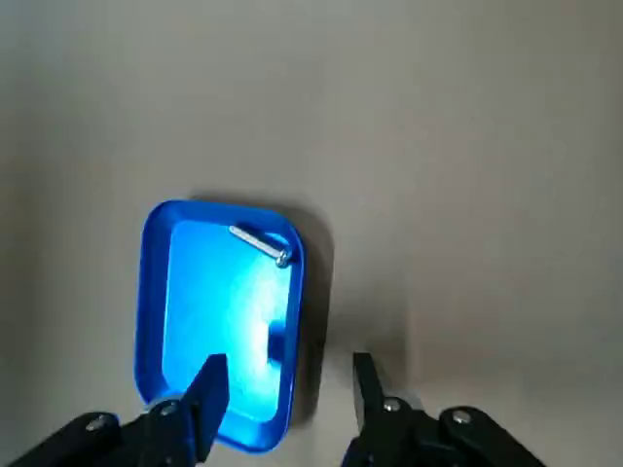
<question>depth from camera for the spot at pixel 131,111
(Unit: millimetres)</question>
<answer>208</answer>
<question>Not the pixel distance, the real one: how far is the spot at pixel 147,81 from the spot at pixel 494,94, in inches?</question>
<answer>6.8</answer>
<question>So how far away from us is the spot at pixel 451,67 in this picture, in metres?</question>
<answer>0.142</answer>
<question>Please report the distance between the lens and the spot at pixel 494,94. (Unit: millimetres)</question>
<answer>136</answer>
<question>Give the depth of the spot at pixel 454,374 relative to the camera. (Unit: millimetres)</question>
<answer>147</answer>
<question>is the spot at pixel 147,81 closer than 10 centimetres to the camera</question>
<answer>no</answer>
